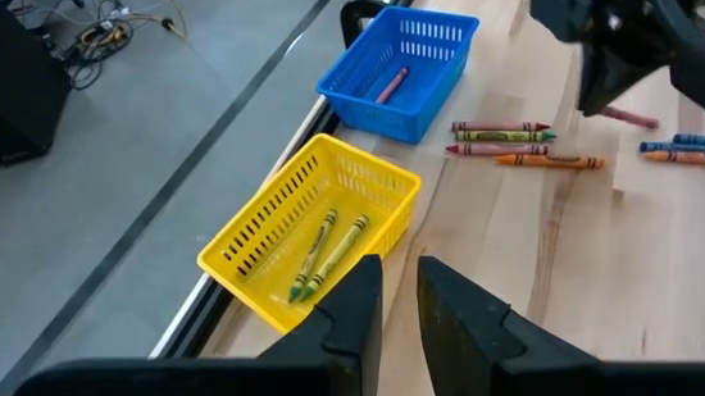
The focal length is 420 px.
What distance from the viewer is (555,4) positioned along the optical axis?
0.24 m

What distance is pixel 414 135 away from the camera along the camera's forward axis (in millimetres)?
398

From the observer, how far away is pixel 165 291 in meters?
1.37

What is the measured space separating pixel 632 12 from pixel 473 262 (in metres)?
0.20

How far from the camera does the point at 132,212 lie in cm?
161.9

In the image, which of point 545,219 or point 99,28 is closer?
point 545,219

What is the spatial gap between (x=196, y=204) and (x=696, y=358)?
5.045 feet

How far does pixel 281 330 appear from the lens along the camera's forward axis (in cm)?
27.2

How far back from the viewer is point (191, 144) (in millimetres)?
1787

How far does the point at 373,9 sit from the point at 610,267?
39.7 centimetres

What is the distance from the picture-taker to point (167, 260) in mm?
1440

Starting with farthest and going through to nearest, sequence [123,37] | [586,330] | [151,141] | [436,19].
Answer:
[123,37] > [151,141] > [436,19] > [586,330]

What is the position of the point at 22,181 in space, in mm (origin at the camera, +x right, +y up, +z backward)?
(-1474, 74, -1874)

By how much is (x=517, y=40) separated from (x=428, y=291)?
0.47m

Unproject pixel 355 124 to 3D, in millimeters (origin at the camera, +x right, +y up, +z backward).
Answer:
(4, 75, -430)

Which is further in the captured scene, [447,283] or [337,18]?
[337,18]

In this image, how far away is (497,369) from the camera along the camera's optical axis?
0.06 metres

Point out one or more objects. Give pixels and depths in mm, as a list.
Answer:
- blue basket (378, 118): 398 mm
- yellow basket (246, 274): 356 mm
